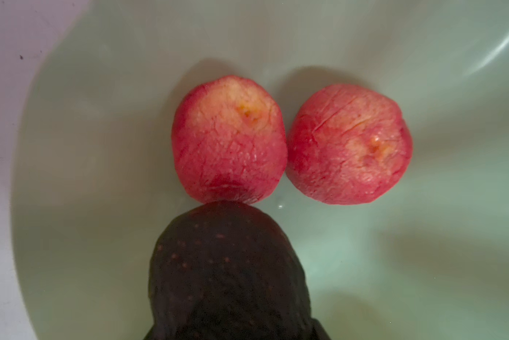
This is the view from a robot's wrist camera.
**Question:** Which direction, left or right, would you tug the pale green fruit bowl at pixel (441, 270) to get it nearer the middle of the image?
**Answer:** left

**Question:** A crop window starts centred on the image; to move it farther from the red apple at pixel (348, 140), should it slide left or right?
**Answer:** left

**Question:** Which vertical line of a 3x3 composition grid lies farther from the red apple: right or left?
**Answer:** left

